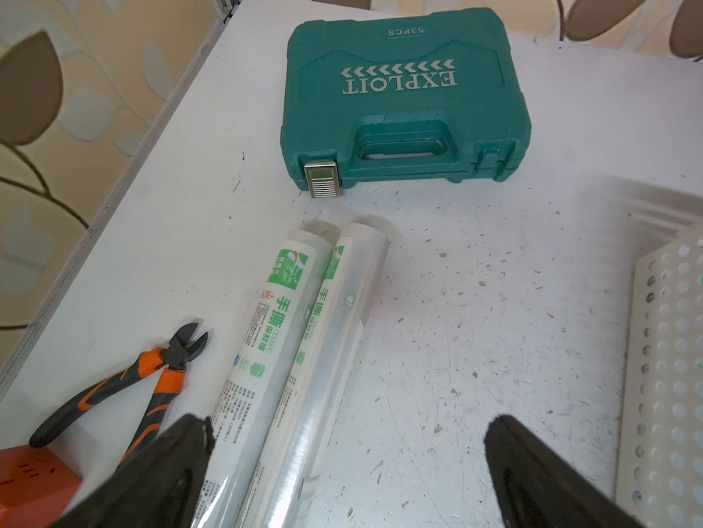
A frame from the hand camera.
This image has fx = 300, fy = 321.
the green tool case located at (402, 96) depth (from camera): 29.8 cm.
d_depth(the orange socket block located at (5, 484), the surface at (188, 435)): 12.5 cm.
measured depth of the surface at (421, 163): 29.3 cm.
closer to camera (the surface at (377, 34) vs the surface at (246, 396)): The surface at (246, 396).
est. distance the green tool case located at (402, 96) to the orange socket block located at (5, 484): 44.1 cm.
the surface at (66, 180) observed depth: 34.4 cm.
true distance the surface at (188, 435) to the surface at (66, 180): 41.3 cm.
